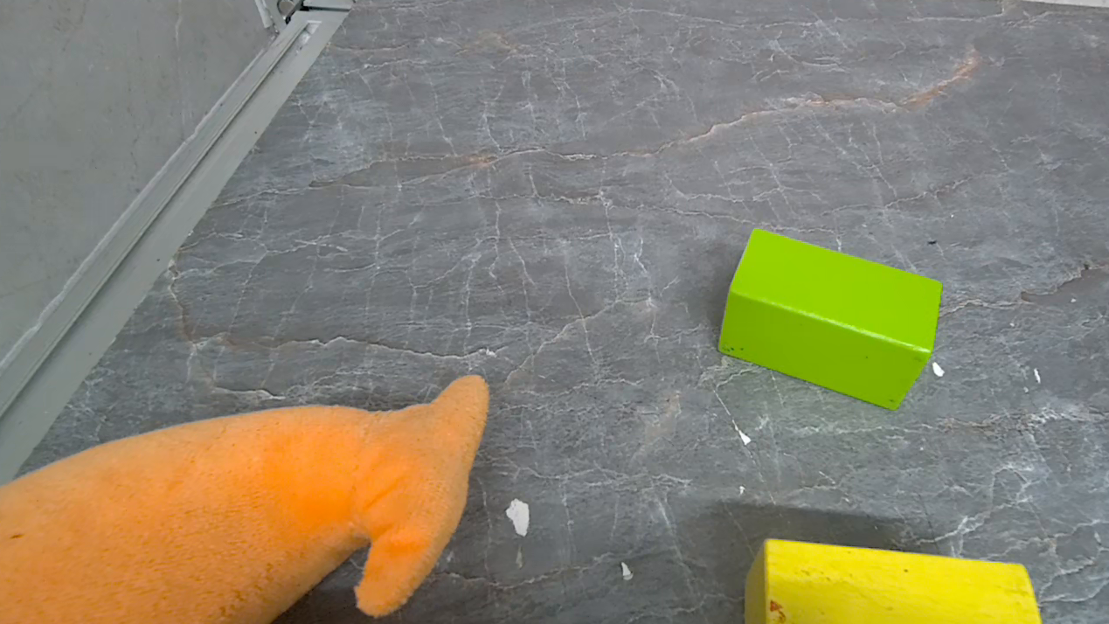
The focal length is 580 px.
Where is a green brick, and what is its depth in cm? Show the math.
Pixel: (828, 317)
Endpoints: (731, 288), (932, 351)
Span in pixels = √((932 - 731)² + (351 - 288)²) = 211 px
Real span ≈ 5.9 cm
Distance from the camera = focal length · real span / span in pixels = 580 · 5.9 / 211 = 16.2 cm
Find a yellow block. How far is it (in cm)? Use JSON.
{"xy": [862, 623], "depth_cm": 12.5}
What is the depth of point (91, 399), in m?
0.182
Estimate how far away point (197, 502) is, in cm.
11.8
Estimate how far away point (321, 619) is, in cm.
14.9
